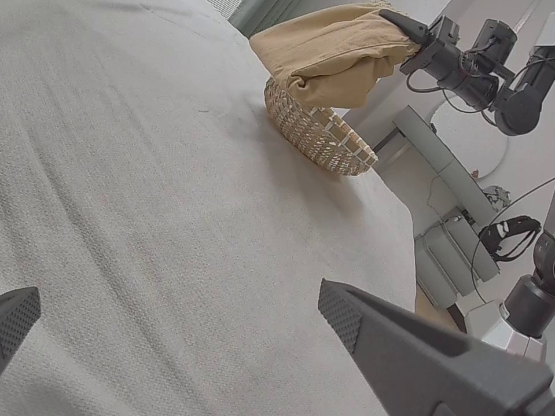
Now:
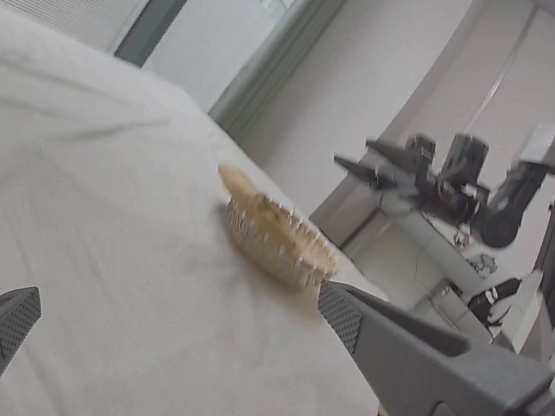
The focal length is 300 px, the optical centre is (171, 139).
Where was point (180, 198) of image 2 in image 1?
[212, 76]
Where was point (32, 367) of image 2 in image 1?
[64, 209]
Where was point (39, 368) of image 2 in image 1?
[74, 211]
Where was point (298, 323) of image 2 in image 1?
[342, 207]
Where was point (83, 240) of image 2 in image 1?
[117, 90]
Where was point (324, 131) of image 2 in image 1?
hidden
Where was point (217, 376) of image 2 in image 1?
[273, 243]
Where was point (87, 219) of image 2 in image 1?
[119, 73]
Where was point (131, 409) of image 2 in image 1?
[188, 268]
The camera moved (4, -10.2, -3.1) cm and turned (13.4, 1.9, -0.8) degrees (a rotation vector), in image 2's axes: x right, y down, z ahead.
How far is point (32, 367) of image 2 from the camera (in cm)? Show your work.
Match in image 1: (64, 209)
Lens distortion: too large to triangulate
Depth ≈ 19.5 cm
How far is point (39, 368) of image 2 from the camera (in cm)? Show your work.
Match in image 1: (74, 211)
Lens distortion: too large to triangulate
Depth ≈ 19.7 cm
